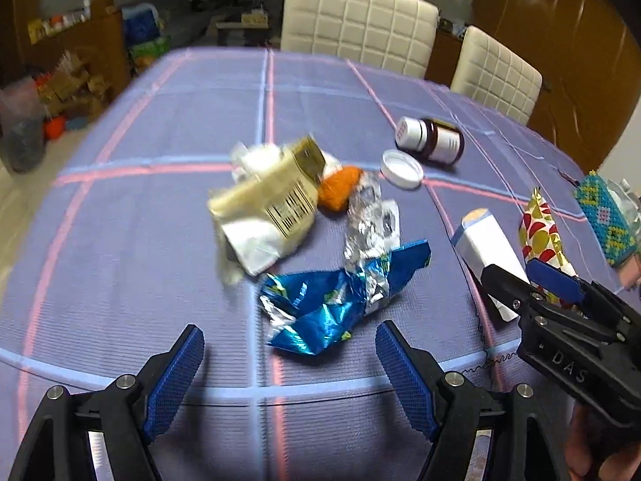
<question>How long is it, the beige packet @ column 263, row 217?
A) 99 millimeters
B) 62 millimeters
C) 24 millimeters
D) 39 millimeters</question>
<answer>B) 62 millimeters</answer>
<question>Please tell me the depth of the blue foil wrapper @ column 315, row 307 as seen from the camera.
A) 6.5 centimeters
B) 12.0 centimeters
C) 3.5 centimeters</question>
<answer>B) 12.0 centimeters</answer>
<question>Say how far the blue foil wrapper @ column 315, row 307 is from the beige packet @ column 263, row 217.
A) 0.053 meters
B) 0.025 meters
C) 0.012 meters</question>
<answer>A) 0.053 meters</answer>
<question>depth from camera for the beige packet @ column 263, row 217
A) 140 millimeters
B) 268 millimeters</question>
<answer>A) 140 millimeters</answer>
